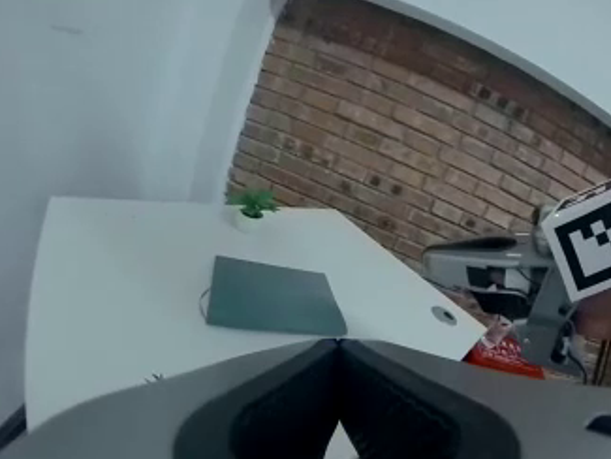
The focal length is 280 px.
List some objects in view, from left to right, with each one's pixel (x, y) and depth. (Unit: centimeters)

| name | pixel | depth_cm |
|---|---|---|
| dark green notebook | [245, 294] | 42.2 |
| small green potted plant | [252, 205] | 59.7 |

